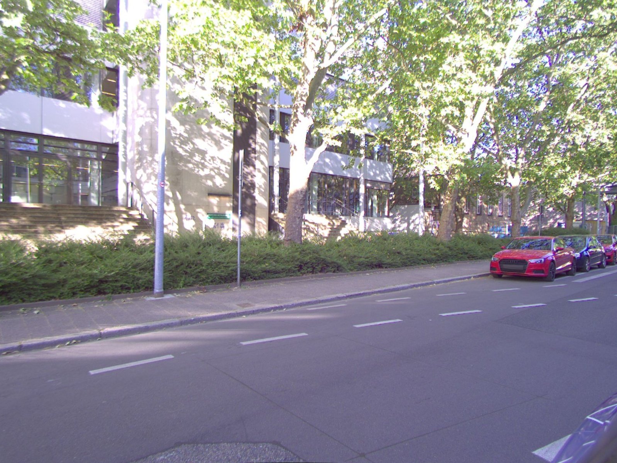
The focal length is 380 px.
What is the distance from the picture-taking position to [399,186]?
1772 inches

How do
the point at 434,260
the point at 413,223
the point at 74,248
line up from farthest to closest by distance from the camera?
the point at 413,223 > the point at 434,260 > the point at 74,248

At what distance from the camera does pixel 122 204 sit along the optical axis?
15885 millimetres

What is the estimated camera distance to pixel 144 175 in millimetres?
16235

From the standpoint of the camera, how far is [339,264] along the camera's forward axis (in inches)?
471

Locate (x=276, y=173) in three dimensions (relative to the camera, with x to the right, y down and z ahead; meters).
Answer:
(-1.81, -3.11, 21.36)

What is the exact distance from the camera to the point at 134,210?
621 inches

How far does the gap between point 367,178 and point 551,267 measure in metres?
21.5

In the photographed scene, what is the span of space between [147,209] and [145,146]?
2627 mm

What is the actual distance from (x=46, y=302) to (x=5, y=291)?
0.66 meters

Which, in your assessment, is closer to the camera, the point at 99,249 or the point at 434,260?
the point at 99,249

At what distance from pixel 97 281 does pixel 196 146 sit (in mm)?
10738

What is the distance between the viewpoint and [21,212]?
1286 centimetres

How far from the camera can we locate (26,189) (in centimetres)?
1883

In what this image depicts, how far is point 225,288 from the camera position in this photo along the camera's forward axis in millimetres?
8926

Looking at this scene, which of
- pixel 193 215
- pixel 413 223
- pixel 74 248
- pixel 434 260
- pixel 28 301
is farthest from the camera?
pixel 413 223

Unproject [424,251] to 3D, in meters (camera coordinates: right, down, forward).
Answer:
(4.58, 0.75, 15.42)

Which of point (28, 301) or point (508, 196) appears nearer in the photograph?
point (28, 301)

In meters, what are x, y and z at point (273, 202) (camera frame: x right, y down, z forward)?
(-1.93, -1.55, 21.18)

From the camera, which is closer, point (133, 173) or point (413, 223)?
point (133, 173)

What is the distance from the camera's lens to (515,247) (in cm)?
1360

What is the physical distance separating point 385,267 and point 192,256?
22.6ft

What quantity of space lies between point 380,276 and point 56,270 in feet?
28.0
